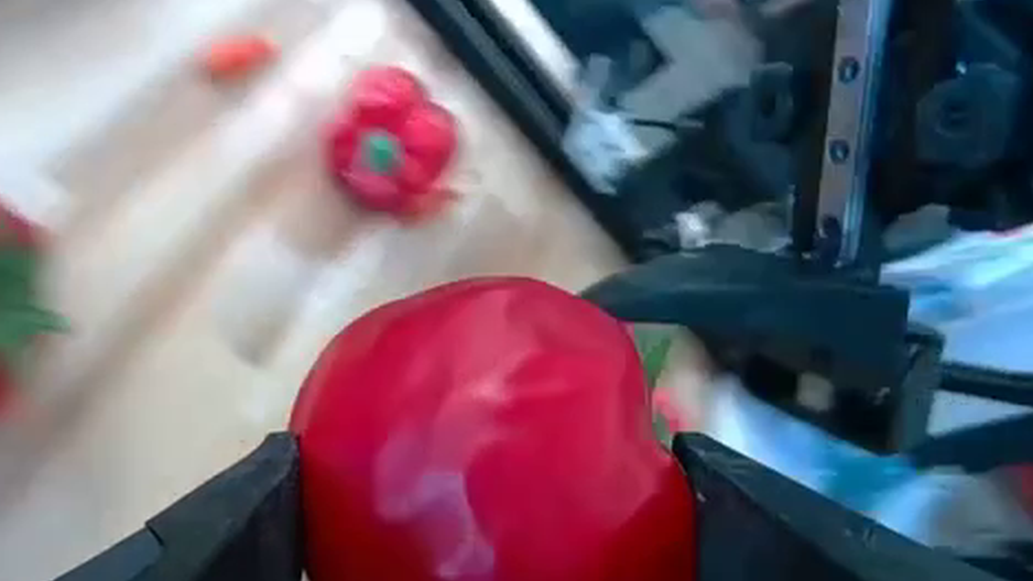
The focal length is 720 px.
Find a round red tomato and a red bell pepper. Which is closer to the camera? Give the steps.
Round red tomato: pixel (498, 498), depth ≈ 8.6 cm
Red bell pepper: pixel (390, 135), depth ≈ 36.0 cm
Comparison: 8.6 < 36.0
Closer to the camera: round red tomato
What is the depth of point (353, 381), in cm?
9.7
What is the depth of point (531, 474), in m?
0.087
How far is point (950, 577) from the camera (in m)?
0.064
